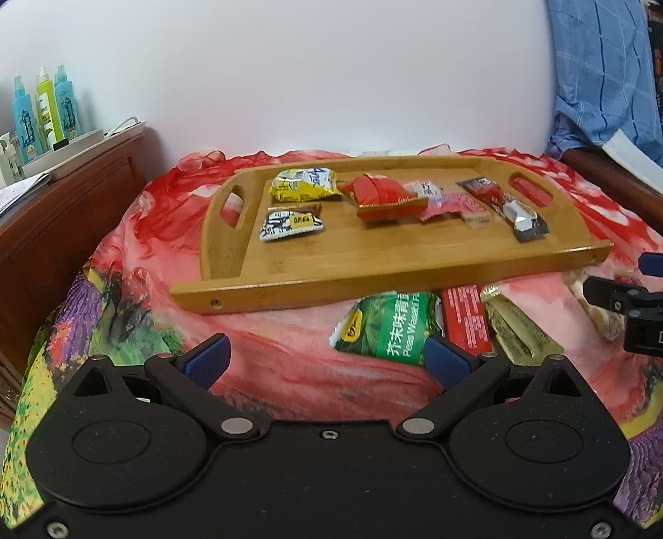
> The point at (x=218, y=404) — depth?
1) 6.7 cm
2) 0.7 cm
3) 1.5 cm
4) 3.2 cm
1
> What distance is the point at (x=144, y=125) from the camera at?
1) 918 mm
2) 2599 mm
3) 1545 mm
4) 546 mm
4
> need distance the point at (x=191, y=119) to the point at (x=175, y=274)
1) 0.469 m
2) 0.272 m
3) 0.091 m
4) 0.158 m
1
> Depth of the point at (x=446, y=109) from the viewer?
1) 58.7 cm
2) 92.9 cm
1
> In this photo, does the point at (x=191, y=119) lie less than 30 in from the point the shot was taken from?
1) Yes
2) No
1
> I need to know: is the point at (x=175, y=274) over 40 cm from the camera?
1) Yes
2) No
2
